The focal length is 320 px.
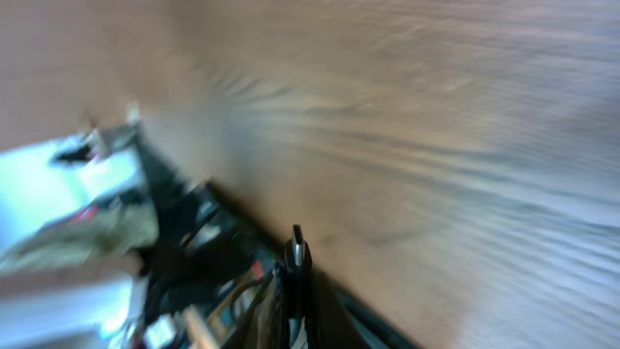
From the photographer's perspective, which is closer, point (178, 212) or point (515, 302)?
point (515, 302)

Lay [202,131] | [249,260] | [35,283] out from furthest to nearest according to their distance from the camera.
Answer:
[202,131]
[249,260]
[35,283]

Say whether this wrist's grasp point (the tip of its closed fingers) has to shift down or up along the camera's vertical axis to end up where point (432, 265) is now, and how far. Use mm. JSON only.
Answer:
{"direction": "down", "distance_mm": 30}

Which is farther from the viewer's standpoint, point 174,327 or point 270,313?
point 174,327

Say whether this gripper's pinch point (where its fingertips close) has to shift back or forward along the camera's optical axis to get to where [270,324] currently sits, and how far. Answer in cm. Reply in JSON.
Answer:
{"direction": "back", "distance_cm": 3.2}

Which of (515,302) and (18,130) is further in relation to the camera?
(18,130)

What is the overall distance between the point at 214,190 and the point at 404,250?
35.4cm

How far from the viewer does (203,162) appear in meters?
0.509

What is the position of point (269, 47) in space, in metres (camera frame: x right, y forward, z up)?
(-0.032, 0.266, 0.107)

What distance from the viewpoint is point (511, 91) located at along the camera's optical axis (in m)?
0.144

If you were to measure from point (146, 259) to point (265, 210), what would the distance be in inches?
5.61

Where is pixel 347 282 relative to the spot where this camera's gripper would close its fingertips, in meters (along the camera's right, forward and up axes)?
(0.040, 0.221, -0.075)

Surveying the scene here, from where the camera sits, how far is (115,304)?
0.303 meters

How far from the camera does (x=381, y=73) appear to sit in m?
0.194

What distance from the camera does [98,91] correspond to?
27.45 inches

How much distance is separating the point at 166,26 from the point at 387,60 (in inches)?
13.88

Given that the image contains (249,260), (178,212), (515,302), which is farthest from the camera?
(178,212)

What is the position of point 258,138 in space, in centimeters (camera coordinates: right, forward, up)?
(-5.3, 34.1, 3.8)

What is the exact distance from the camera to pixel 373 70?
197mm

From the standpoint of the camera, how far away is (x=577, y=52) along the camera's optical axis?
12.2 centimetres

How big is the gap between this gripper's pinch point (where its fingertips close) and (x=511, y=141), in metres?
0.126

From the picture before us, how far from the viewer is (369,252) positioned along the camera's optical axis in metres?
0.270

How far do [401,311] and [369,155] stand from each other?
0.141 meters

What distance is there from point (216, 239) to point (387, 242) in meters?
0.235

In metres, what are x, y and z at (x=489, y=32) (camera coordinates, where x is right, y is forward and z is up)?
(0.083, 0.142, 0.064)

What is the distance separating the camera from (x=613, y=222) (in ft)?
0.440

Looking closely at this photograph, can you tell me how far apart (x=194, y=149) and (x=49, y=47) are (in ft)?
1.300
